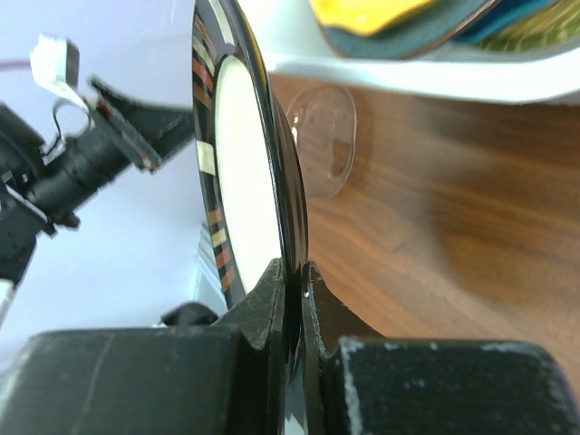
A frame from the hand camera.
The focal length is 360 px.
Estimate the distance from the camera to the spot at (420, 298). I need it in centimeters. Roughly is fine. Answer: 35 cm
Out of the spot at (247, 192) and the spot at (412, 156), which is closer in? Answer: The spot at (247, 192)
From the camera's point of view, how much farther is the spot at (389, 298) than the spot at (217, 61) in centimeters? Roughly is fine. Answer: 18 cm
